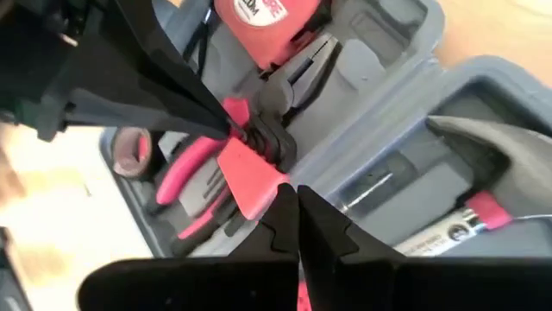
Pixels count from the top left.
How much distance separates the camera from the spot at column 348, row 72?

14.1 cm

Give the depth of the spot at column 30, row 180 relative to the camera.

31.3 cm

What's the camera's distance to the hammer located at column 524, row 166? Don't guess: give 'n/a' if it isn't shown.

10.4 cm

